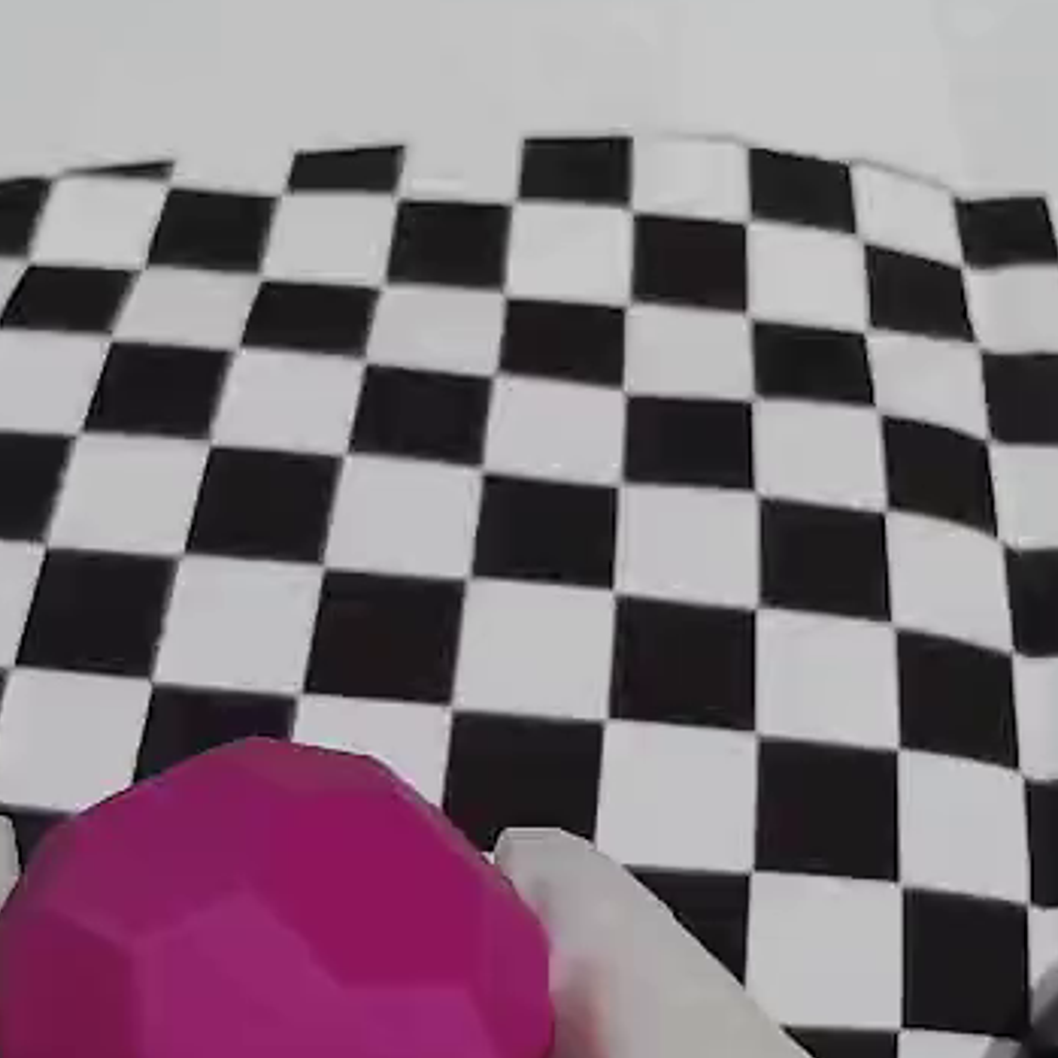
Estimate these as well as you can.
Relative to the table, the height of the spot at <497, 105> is 0.00 m.
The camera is 0.19 m above the table.
